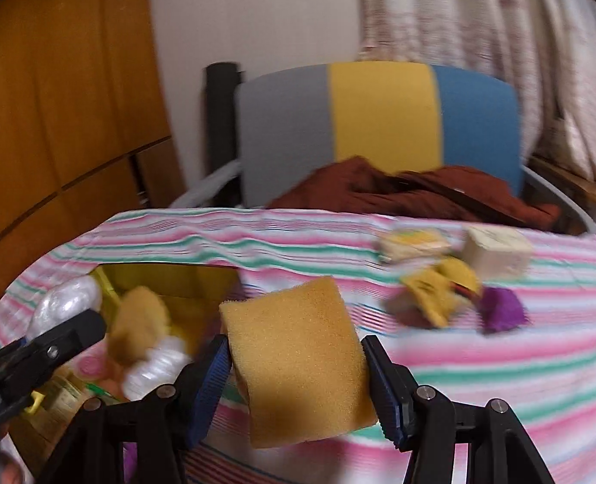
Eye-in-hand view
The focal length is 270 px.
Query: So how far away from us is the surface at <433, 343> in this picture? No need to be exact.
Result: 8 inches.
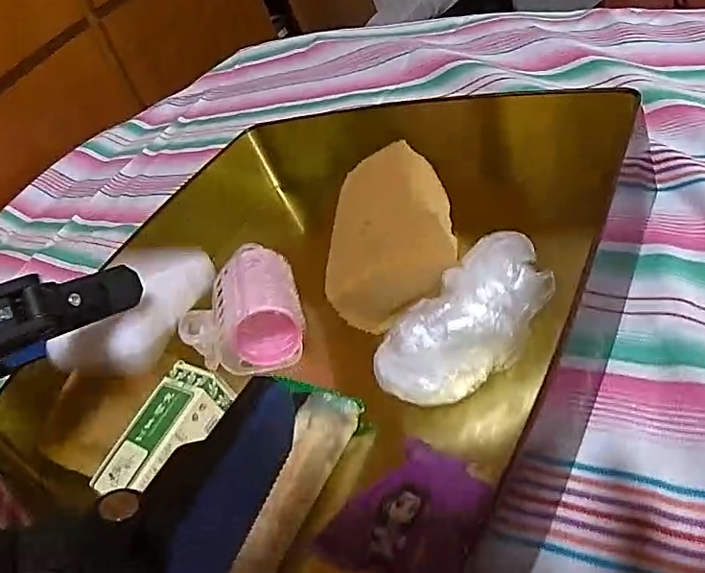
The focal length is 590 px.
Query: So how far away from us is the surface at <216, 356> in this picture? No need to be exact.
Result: 11 inches.
